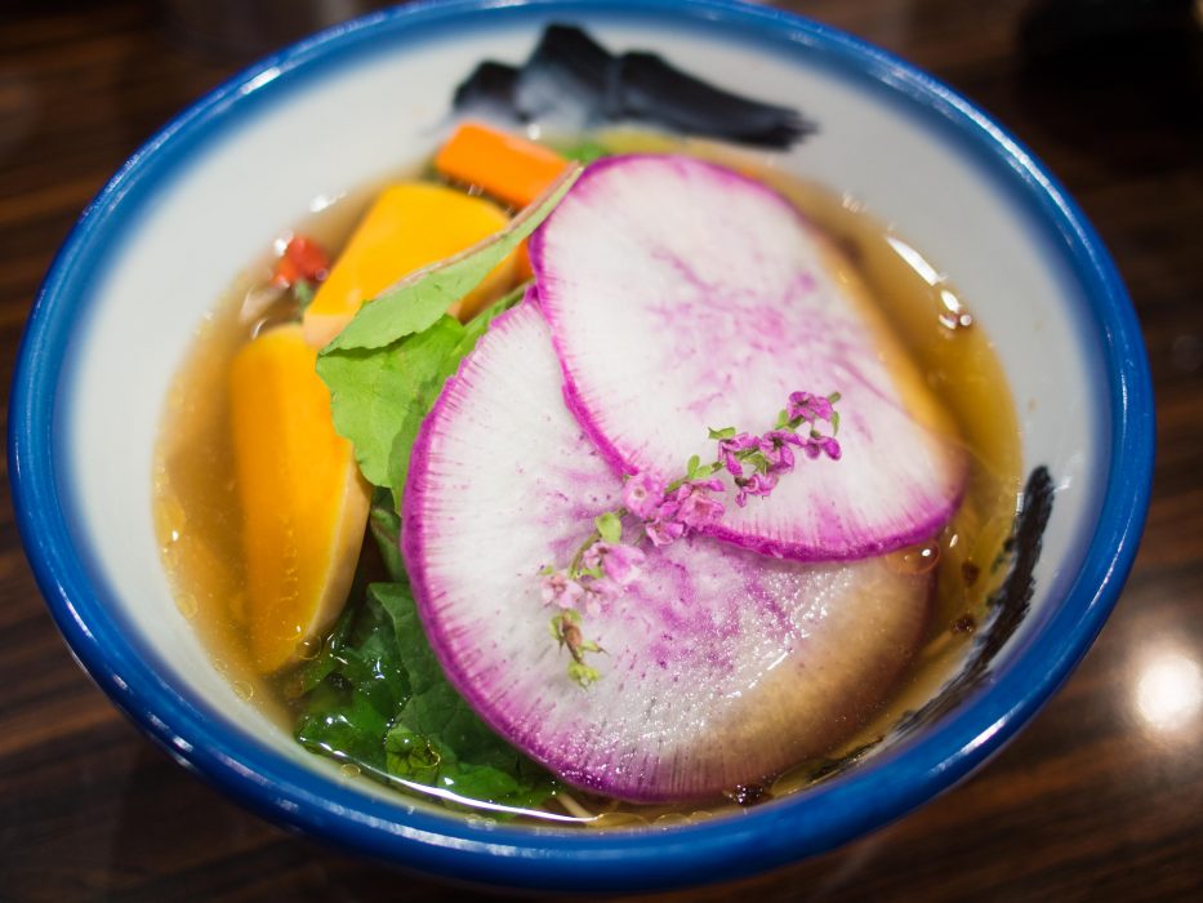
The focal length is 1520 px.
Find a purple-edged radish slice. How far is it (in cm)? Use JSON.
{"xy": [665, 640], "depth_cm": 21.8}
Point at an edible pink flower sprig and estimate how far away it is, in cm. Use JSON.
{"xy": [678, 514], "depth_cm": 21.5}
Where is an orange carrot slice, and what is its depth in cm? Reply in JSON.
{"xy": [293, 496], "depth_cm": 24.2}
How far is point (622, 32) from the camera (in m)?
0.288
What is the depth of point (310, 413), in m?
0.246
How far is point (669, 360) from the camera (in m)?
0.238
